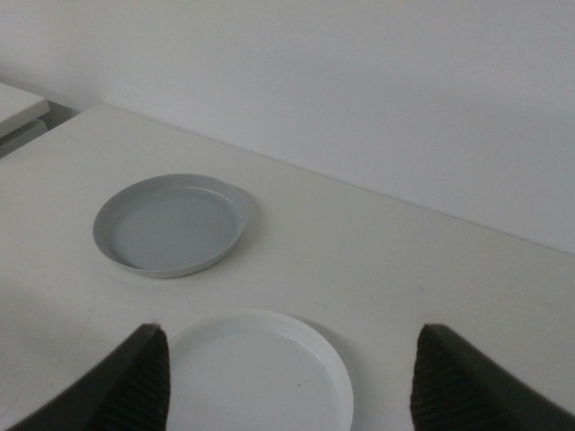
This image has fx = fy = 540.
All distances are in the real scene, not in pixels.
- straight-line distance pixel (117, 377) to pixel (568, 286): 60.0 centimeters
- pixel (181, 241) distance from viewpoint: 63.1 centimeters
- farther from viewpoint pixel (380, 205) vs pixel (194, 378): Pixel (380, 205)
- farther from camera (pixel (568, 286) vs pixel (117, 377)): Pixel (568, 286)
- pixel (464, 29) depth value: 56.1 centimeters
- depth of pixel (409, 137): 66.5 centimeters
